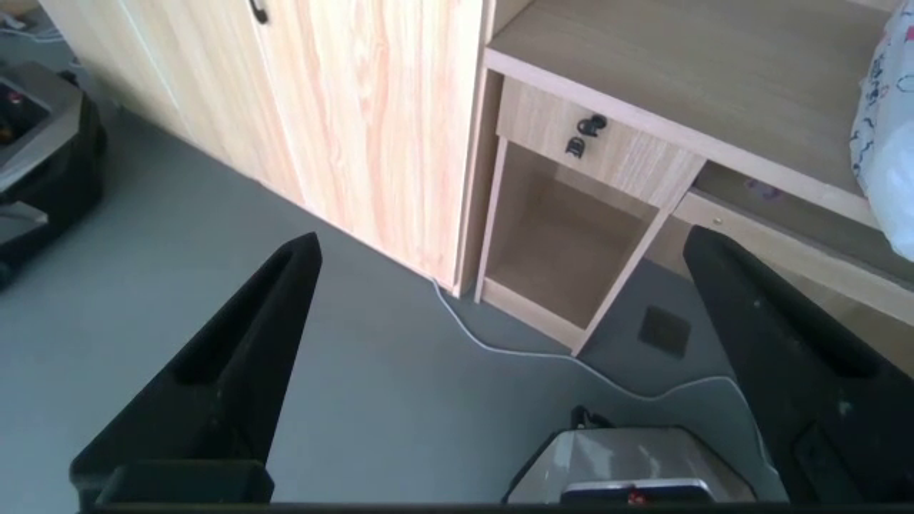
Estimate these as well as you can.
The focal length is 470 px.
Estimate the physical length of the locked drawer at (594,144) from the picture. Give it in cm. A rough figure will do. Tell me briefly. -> I'd say 27 cm.
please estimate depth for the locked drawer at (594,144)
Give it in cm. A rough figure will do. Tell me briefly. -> The camera is 64 cm from the locked drawer at (594,144).
